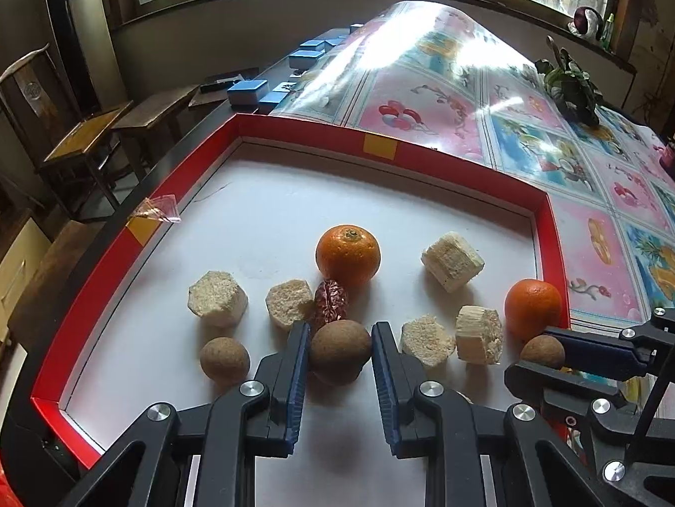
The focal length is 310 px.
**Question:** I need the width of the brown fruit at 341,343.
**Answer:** About 0.8 in across.

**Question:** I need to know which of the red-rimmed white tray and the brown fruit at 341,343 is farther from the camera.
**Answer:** The red-rimmed white tray is further away.

